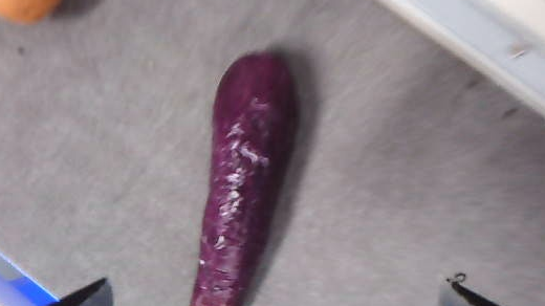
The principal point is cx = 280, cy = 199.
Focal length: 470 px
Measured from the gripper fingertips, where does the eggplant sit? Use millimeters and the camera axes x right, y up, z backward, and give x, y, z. (-13, 69, -104)
